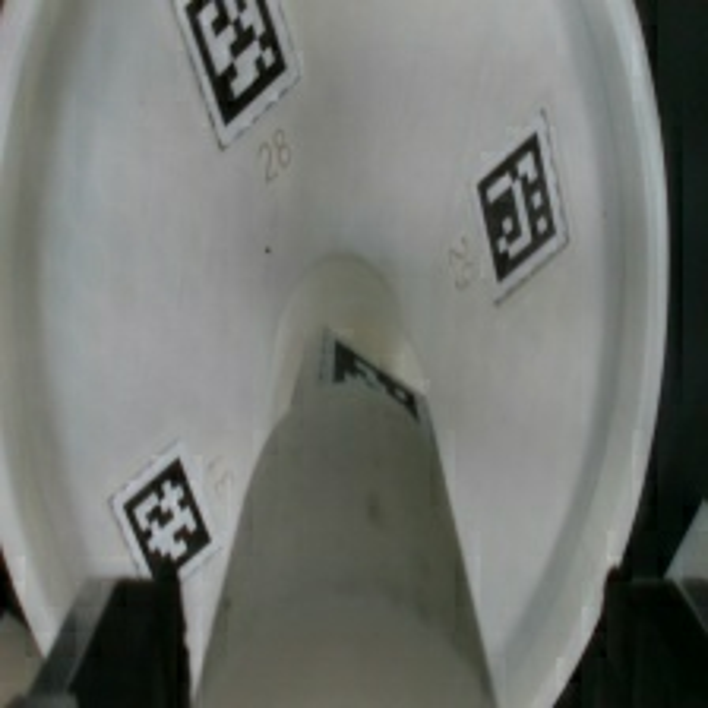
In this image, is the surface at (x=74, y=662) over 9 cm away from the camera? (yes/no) no
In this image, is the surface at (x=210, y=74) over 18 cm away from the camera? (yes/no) no
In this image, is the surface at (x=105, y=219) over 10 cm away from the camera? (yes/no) yes
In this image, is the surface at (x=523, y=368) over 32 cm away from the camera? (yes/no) no
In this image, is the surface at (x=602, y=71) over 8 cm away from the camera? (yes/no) yes
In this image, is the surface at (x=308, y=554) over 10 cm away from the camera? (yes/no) no
